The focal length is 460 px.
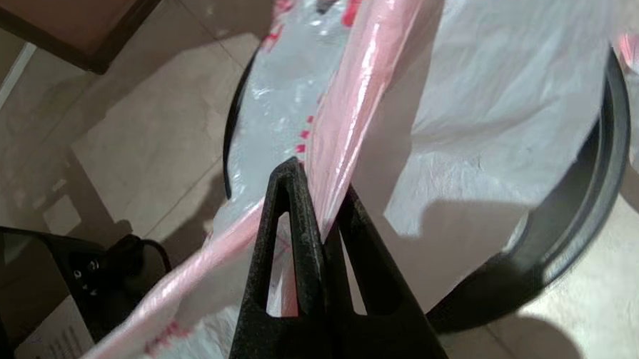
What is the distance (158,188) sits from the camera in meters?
0.69

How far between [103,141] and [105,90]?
0.303ft

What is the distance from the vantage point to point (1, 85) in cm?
86.4

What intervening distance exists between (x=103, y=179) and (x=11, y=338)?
370 millimetres

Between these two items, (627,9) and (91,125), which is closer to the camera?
(627,9)

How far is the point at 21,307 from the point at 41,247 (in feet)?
0.20

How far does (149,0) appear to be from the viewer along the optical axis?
74.0 centimetres

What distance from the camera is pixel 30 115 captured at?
846 millimetres

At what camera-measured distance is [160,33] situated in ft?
2.44

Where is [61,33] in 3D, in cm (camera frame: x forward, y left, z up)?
(68.4, 40.5, 22.9)

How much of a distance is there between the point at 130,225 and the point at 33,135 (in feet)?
1.06

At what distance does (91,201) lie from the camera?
744 millimetres

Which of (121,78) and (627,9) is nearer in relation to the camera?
(627,9)

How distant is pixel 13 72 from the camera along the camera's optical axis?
86.3 cm

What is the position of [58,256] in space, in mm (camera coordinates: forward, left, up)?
(420, 255, -75)

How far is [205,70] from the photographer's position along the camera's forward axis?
0.70 metres

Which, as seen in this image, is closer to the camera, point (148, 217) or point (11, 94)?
point (148, 217)

